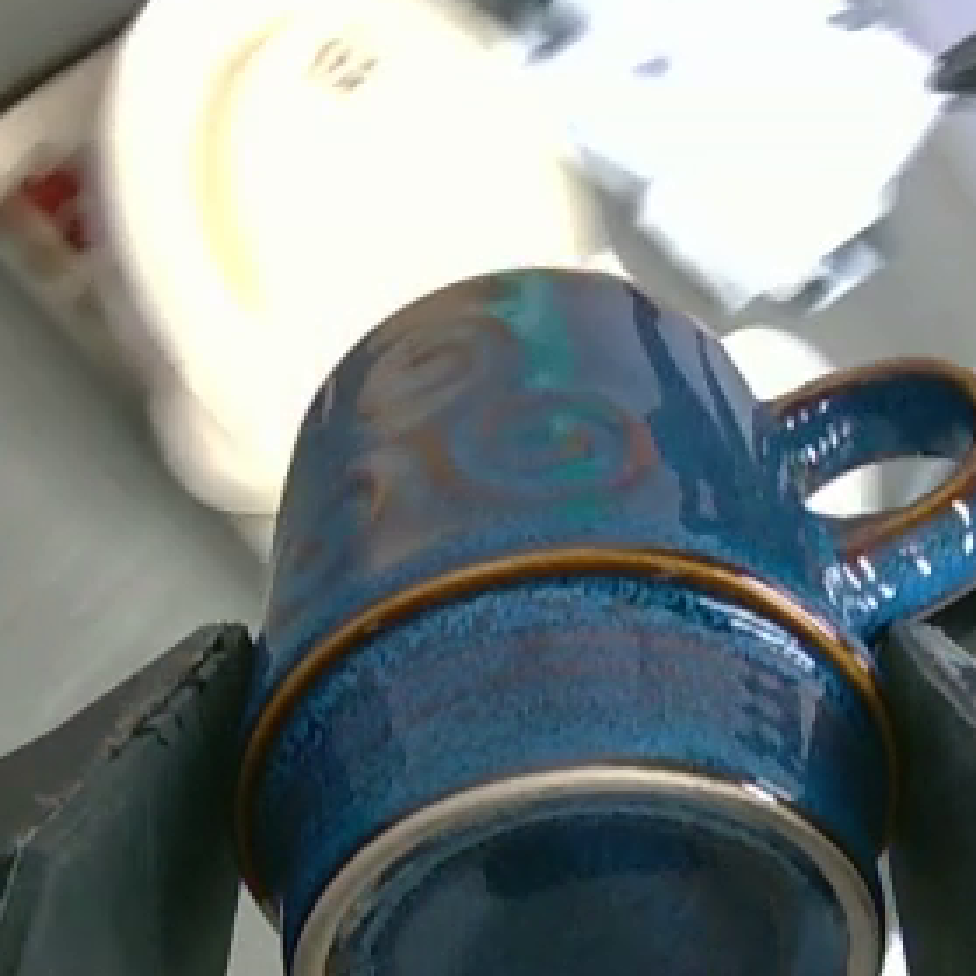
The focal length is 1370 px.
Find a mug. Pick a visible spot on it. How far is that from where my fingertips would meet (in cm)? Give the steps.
Where the fingertips would meet: at (565, 657), depth ≈ 14.9 cm
Mug: at (564, 792), depth ≈ 10.3 cm
Forward = object depth - fingertip depth = 10.3 - 14.9 = -4.6 cm
Right of the fingertips ≈ 0.0 cm
Down from the fingertips ≈ 0.4 cm
Straight-line distance = √(forward² + right² + down²) = √((-4.6)² + 0.0² + 0.4²) = 4.6 cm
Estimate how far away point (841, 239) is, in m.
0.685
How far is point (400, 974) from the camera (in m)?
0.112
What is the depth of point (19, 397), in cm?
42.0
